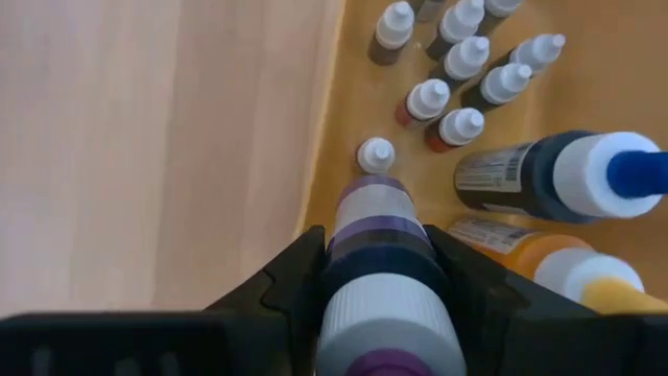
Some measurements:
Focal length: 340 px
**Give me the direct distance from the purple-capped bottle @ <381, 260> to the point at <25, 229>.**
22.1 centimetres

**Could you estimate how far the purple-capped bottle @ <381, 260> is from the camera?**
7.5 centimetres

**Please verify whether the lens is less than 38 centimetres from the yellow bin @ <604, 72>. True or false?**
true

**The point at <551, 291> or the point at <243, 29>: which one is farther away from the camera?**
the point at <243, 29>

**Which is further off, the point at <25, 229> or the point at <292, 337>?**
the point at <25, 229>

